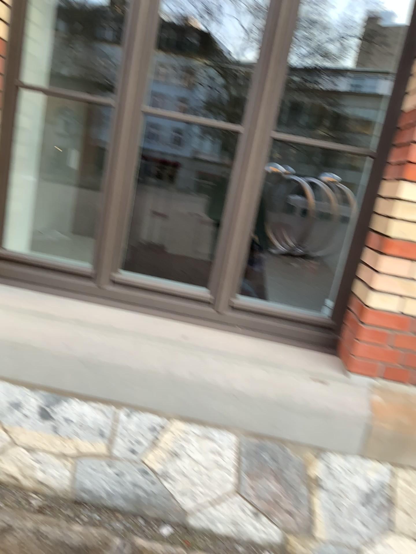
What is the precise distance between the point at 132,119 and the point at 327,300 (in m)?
1.27

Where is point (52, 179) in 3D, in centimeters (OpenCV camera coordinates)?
(-151, -89, 448)

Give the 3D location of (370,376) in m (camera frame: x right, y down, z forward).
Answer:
(0.68, 0.44, 1.91)

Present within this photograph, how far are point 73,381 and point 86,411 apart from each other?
146 mm

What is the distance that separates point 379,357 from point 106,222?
131 centimetres

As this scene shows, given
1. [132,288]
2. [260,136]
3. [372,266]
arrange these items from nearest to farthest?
[372,266] < [260,136] < [132,288]

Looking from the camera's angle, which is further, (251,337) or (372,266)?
(251,337)

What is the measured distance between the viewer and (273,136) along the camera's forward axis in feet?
6.77

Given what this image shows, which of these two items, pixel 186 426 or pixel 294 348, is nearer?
pixel 186 426

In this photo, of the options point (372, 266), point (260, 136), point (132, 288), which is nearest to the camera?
point (372, 266)

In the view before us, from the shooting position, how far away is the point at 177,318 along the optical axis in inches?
82.8

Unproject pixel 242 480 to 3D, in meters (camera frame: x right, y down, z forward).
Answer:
(0.15, 0.89, 1.95)

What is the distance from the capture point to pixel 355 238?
2031 millimetres

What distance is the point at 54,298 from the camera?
2076 mm

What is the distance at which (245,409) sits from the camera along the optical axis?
1871 millimetres

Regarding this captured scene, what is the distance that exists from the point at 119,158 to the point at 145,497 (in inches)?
59.0

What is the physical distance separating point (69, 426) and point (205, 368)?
643 mm

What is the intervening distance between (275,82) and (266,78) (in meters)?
0.04

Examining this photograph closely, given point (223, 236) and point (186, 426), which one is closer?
point (186, 426)

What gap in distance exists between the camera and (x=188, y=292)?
7.15ft

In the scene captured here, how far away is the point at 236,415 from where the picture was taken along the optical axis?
73.9 inches

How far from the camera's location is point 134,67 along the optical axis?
1.95m

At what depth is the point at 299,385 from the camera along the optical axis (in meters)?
1.88
